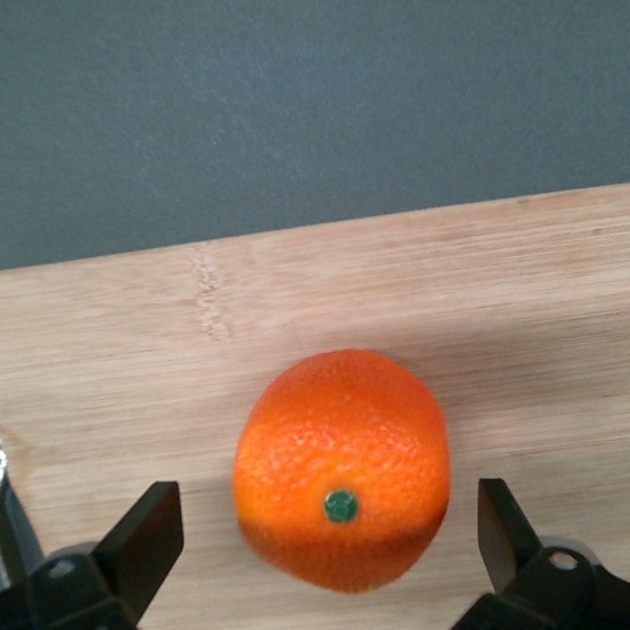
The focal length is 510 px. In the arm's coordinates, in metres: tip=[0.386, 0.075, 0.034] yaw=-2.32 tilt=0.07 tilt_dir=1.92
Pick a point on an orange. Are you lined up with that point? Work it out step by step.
Orange: pixel (340, 486)
Spot straight below the gripper: (331, 512)
Gap right in the picture ≈ 0.005 m
Gap up in the picture ≈ 0.025 m
Picture right, in the arm's axes = (cos(yaw), sin(yaw)) = (cos(-2.32), sin(-2.32)) = (-0.681, -0.732)
Picture up, in the arm's axes = (-sin(yaw), cos(yaw)) = (0.732, -0.681)
Move = gap right · picture right + gap up · picture up = 0.005 · (-0.681, -0.732) + 0.025 · (0.732, -0.681) = (0.015, -0.021) m
New position = tip + move = (0.386, 0.075) + (0.015, -0.021) = (0.401, 0.054) m
Distance to move = √(0.015² + (-0.021)²) = 0.026 m
Lined up (within 0.02 m)? 0.026 ≥ 0.02, so no
